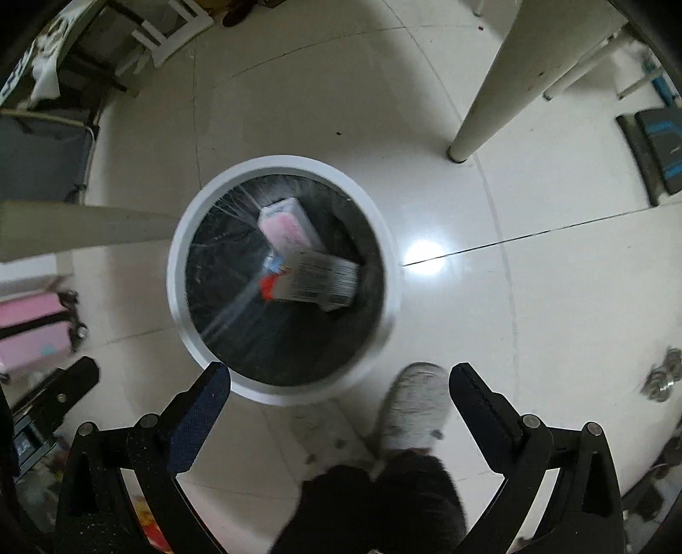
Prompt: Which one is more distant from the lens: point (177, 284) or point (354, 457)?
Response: I'd go with point (354, 457).

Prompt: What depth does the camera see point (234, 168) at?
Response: About 0.219 m.

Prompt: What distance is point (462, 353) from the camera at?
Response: Somewhere near 0.455 m.

